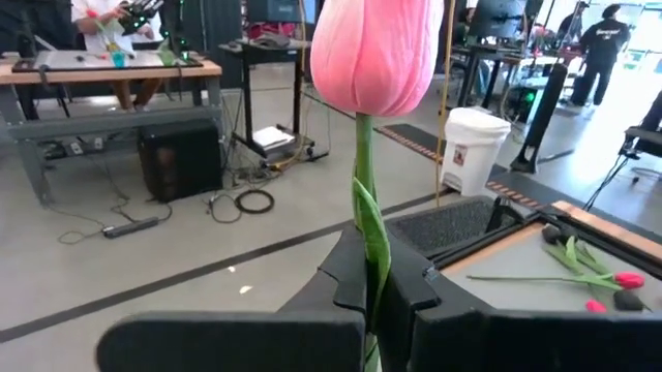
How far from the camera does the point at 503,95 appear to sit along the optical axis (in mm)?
4362

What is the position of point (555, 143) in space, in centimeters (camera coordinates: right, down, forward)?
(257.6, -53.6, 384.9)

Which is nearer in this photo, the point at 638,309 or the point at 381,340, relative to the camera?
the point at 381,340

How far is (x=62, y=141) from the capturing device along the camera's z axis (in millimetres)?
2229

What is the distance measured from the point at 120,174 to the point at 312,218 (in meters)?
1.585

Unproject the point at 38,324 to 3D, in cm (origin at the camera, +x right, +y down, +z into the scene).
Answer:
(-126.6, 58.3, 142.4)

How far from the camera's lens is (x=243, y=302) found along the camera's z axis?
1603mm

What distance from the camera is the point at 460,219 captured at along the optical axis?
1.323 meters

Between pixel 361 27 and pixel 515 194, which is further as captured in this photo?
pixel 515 194

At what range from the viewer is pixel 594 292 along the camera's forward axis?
0.625 meters

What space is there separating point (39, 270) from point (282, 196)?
1.418 m

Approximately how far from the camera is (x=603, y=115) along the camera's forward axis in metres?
4.779

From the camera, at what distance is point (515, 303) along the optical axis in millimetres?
594

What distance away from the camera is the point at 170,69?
7.117 ft

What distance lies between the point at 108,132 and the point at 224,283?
153.9 centimetres

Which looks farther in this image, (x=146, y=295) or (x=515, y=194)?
(x=515, y=194)

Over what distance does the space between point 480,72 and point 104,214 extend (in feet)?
14.578
